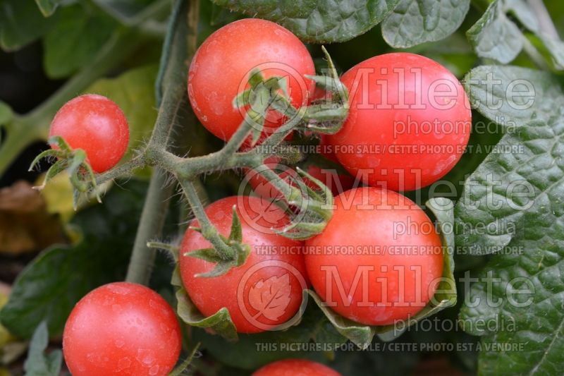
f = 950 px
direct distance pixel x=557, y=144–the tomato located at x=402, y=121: 4.4 centimetres
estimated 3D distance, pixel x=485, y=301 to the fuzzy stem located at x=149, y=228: 7.8 centimetres
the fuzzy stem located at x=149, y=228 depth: 22.1 centimetres
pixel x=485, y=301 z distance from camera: 20.4 centimetres
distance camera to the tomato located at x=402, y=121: 18.6 centimetres
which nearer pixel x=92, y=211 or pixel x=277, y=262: pixel x=277, y=262
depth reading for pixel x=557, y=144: 20.9 centimetres
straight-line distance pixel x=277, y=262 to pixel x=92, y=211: 9.5 centimetres
